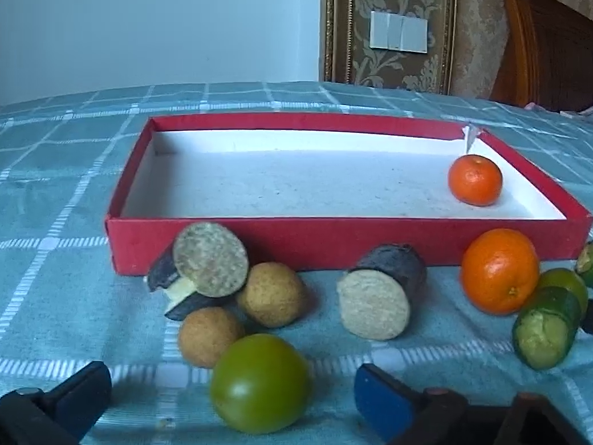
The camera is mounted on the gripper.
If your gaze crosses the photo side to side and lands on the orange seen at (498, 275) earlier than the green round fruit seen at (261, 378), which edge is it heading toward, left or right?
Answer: Left
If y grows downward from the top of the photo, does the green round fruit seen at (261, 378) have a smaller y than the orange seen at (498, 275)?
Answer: No
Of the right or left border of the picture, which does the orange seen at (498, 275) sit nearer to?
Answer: Right
